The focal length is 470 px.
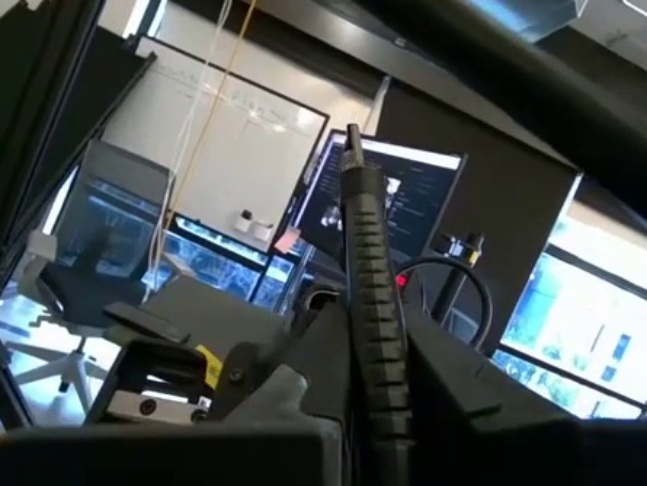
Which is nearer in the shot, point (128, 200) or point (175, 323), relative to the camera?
point (175, 323)

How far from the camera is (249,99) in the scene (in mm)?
2865

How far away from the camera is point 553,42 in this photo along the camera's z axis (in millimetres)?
3287

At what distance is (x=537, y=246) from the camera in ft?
11.06

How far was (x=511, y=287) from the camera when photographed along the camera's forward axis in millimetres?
3365

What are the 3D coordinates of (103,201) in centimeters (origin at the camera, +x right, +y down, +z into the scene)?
(-107.8, -20.4, 230.8)

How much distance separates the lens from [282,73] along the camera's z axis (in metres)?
3.02

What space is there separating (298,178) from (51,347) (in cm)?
156.6

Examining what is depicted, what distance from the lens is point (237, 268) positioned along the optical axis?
280.6cm

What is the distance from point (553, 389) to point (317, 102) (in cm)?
268.8

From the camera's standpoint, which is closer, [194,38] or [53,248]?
[53,248]

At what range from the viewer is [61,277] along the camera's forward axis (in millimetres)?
2072

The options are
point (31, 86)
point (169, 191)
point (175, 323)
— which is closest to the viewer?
point (31, 86)

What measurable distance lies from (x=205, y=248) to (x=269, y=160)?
64.7cm

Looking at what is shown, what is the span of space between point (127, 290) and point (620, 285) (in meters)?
3.40

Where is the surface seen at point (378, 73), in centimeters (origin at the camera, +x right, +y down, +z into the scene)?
(37.4, -114.0, 315.6)

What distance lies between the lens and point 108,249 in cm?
231.5

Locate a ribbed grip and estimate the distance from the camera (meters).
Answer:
(377, 364), 0.083 meters
